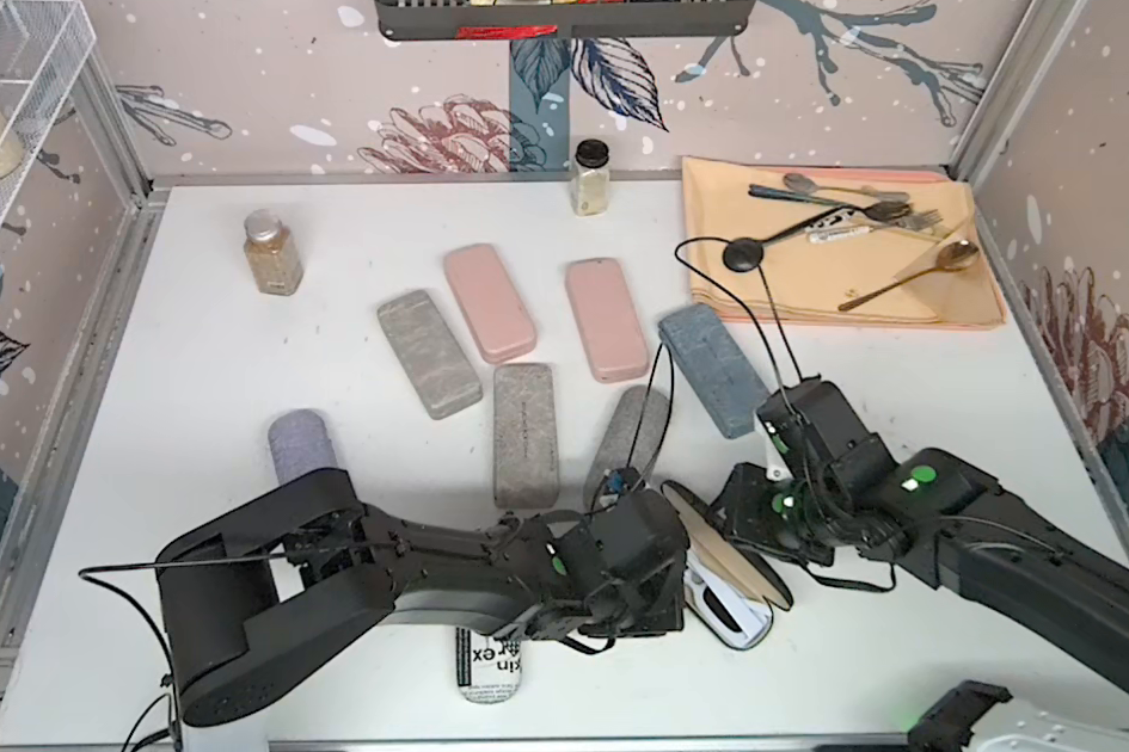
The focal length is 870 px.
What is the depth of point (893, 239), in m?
1.151
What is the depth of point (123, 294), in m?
1.140
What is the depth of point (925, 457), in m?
0.613
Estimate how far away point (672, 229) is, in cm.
116.8
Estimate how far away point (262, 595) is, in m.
0.485
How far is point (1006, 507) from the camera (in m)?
0.567
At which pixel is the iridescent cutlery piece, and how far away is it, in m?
(754, 186), 1.216 m
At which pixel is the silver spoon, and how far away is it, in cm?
(798, 179), 121.4 cm
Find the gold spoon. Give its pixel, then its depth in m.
(959, 252), 1.115 m
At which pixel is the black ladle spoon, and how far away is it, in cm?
(743, 253), 113.4 cm
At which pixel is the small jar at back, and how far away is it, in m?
(594, 185), 1.148 m
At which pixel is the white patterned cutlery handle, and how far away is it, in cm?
(839, 226), 116.4 cm
